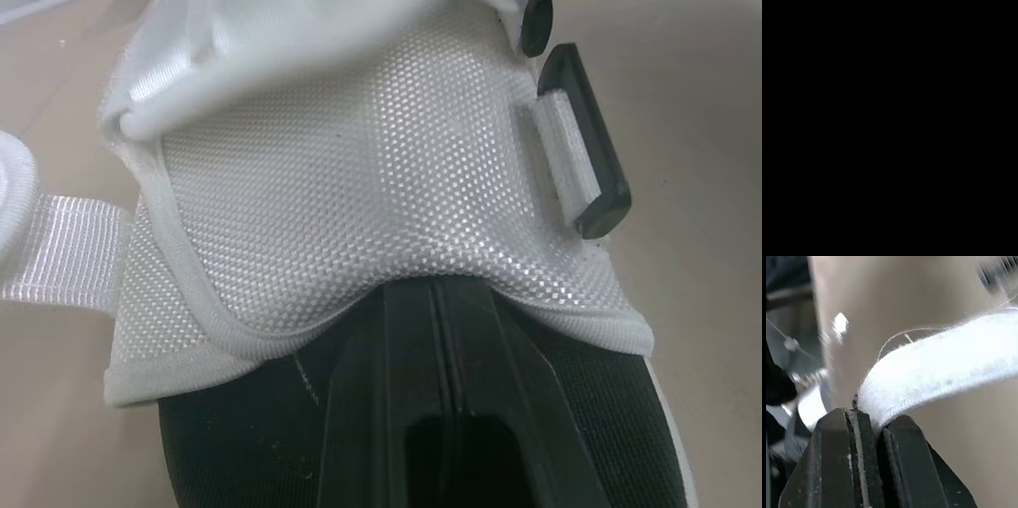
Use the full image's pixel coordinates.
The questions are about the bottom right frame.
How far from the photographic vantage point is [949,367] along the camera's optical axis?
81mm

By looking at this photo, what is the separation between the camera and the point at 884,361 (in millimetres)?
86

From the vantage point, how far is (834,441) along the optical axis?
0.226ft

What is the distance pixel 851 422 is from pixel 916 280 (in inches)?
8.08

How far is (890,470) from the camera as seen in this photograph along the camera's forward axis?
6.7 centimetres

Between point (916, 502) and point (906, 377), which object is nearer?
point (916, 502)

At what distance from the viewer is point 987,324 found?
3.23 inches

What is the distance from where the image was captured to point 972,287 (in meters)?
0.233

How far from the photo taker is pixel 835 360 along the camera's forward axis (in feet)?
0.857

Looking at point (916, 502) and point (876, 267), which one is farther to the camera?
point (876, 267)

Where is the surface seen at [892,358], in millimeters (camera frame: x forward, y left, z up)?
(85, 0, 6)

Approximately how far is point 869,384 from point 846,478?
0.089ft

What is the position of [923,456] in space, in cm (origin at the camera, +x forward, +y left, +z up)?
(6.9, -0.6, -1.4)

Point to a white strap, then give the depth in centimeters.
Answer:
[974, 361], 8.0 centimeters

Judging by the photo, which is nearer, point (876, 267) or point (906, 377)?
point (906, 377)

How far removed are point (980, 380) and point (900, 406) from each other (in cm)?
1.8

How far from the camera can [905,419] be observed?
76 mm
